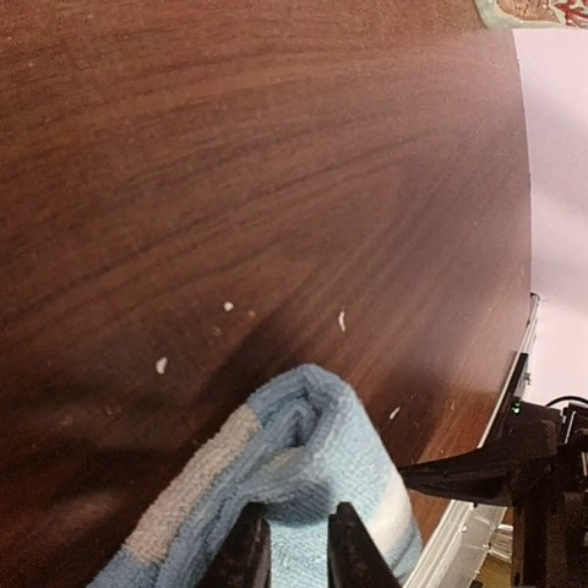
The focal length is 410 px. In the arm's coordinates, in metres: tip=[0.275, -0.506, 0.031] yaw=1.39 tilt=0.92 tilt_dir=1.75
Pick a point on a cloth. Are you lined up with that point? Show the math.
Cloth: at (299, 450)
Where the gripper would land if lowered straight down: (299, 519)
Error right in the picture ≈ 0.004 m
Error up in the picture ≈ 0.017 m
Picture right, in the arm's axes = (cos(yaw), sin(yaw)) = (cos(1.39), sin(1.39)) = (0.180, 0.984)
Picture up, in the arm's axes = (-sin(yaw), cos(yaw)) = (-0.984, 0.180)
Move = error right · picture right + error up · picture up = 0.004 · (0.180, 0.984) + 0.017 · (-0.984, 0.180) = (-0.016, 0.007) m
Goal = tip + move = (0.275, -0.506) + (-0.016, 0.007) = (0.259, -0.499) m
Length of the move = √((-0.016)² + 0.007²) = 0.017 m
Lined up (within 0.02 m)? 0.017 < 0.02, so yes
